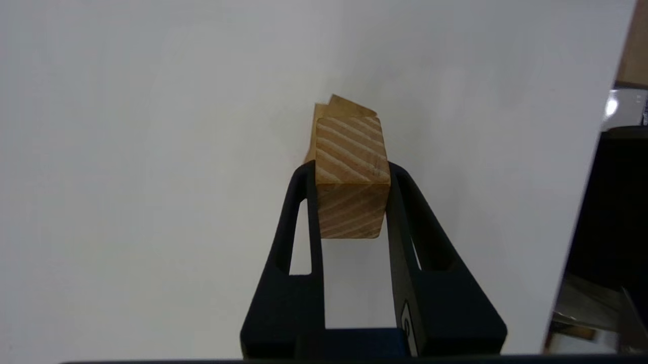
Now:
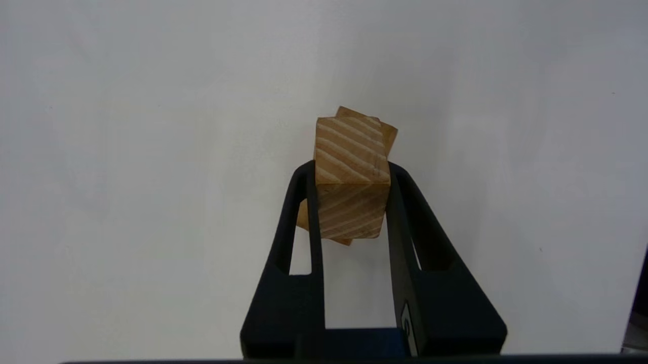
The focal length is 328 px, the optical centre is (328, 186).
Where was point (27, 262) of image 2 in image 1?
[75, 219]
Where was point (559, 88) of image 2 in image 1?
[510, 85]
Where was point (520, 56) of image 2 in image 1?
[478, 58]
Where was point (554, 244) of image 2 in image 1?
[504, 211]
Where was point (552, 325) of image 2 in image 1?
[502, 277]
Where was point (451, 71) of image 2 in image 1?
[423, 69]
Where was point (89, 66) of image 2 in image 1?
[130, 59]
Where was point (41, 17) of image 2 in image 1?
[92, 18]
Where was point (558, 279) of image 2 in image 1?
[507, 240]
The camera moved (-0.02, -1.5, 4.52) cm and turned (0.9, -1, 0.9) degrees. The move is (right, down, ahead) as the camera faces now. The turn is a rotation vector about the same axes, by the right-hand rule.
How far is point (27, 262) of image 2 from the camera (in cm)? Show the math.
In image 1: (75, 219)
Lens distortion: small
Corrected for the turn = (75, 219) rotated by (-0.9, 1, -0.9) degrees = (84, 228)
Parallax in x = 84 - 27 = 57 px
Pixels from centre = 84 - 328 = -244 px
Depth = (focal length · move right - pixels from centre · move ahead) / parallax = (328 · (-0.02) - (-244) · 4.52) / 57 = (-6.56 - (-1102.88)) / 57 = 1096.32 / 57 = 19.2 cm
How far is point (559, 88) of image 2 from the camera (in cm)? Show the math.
In image 1: (510, 85)
Lens distortion: small
Corrected for the turn = (510, 85) rotated by (-0.9, 1, -0.9) degrees = (515, 87)
Parallax in x = 515 - 559 = -44 px
Pixels from centre = 515 - 328 = 187 px
Depth = (focal length · move right - pixels from centre · move ahead) / parallax = (328 · (-0.02) - 187 · 4.52) / (-44) = (-6.56 - 845.24) / (-44) = -851.8 / (-44) = 19.4 cm
